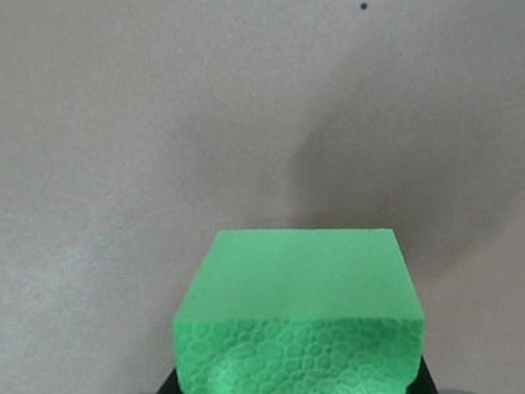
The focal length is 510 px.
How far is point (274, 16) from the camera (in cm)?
19.9
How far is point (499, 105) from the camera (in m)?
0.211
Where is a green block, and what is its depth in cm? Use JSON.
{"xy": [300, 324], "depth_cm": 12.1}
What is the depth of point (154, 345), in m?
0.231
